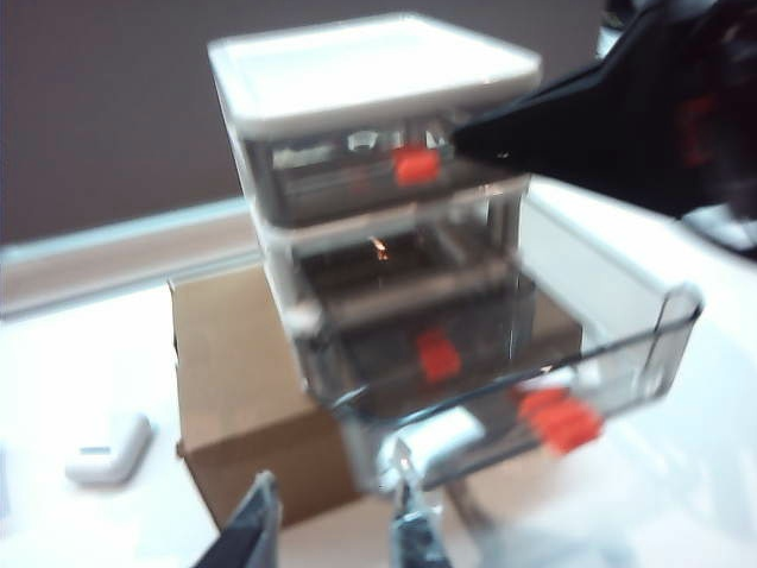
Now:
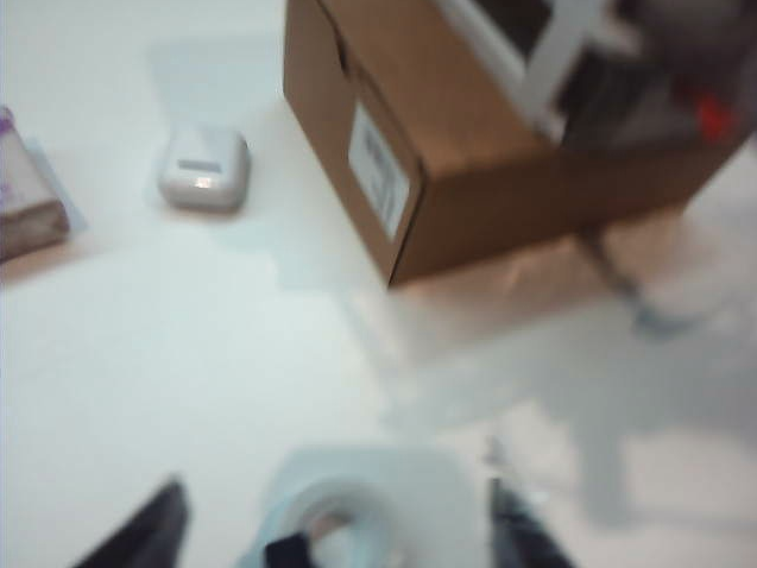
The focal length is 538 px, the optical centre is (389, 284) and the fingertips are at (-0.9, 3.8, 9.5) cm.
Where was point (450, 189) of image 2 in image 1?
[213, 458]
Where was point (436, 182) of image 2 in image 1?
[191, 456]
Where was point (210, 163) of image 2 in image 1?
[103, 447]
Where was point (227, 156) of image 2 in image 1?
[122, 438]
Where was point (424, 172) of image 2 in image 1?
[185, 449]
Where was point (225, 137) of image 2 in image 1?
[126, 422]
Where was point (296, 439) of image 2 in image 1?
out of view
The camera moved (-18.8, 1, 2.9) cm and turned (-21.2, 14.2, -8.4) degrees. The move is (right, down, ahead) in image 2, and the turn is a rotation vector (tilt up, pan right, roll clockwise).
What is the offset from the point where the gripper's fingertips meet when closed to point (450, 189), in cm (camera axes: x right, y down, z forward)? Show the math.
Same point in image 1: (213, 458)
Lens distortion: small
Corrected for the turn = (213, 458) rotated by (21.2, -14.2, 8.4) degrees = (48, 221)
Disparity in x = 48 - 450 = -402 px
Pixels from centre = 48 - 389 = -341 px
Depth = (focal length * move right - pixels from centre * move ahead) / disparity = (538 * (-18.8) - (-341) * 2.9) / (-402) = (-10114.4 - (-988.9)) / (-402) = -9125.5 / (-402) = 22.7 cm
Right of the camera = (x - centre x) * depth / focal length = (450 - 389) * 22.7 / 538 = 2.6 cm
Down from the camera = (y - centre y) * depth / focal length = (189 - 284) * 22.7 / 538 = -4.0 cm
Offset = (right, down, depth) - fingertips = (2.6, -4.0, 22.7) - (-0.9, 3.8, 9.5) = (3.5, -7.8, 13.2) cm
Between the fingers? no
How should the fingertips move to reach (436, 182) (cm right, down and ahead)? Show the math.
Same point in image 1: (191, 456)
Lens distortion: small
Corrected for the turn = (191, 456) rotated by (21.2, -14.2, 8.4) degrees = (21, 216)
Disparity in x = 21 - 436 = -415 px
Pixels from centre = 21 - 389 = -368 px
Depth = (focal length * move right - pixels from centre * move ahead) / disparity = (538 * (-18.8) - (-368) * 2.9) / (-415) = (-10114.4 - (-1067.2)) / (-415) = -9047.2 / (-415) = 21.8 cm
Right of the camera = (x - centre x) * depth / focal length = (436 - 389) * 21.8 / 538 = 1.9 cm
Down from the camera = (y - centre y) * depth / focal length = (182 - 284) * 21.8 / 538 = -4.1 cm
Offset = (right, down, depth) - fingertips = (1.9, -4.1, 21.8) - (-0.9, 3.8, 9.5) = (2.8, -7.9, 12.3) cm
Between the fingers? no
